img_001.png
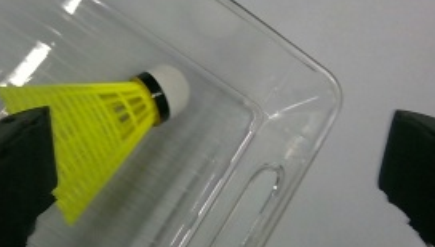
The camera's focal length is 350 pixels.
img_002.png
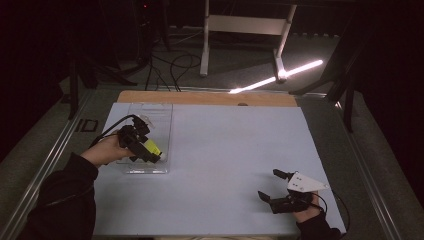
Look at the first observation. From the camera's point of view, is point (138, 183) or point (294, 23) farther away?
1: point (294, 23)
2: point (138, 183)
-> 1
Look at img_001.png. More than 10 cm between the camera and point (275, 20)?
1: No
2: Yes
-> 2
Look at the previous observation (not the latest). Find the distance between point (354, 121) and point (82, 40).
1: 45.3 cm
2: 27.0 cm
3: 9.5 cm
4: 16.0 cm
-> 4
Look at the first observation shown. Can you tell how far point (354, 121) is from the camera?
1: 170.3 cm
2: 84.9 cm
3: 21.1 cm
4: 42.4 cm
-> 3
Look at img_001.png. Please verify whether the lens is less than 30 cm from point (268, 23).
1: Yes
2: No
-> 1
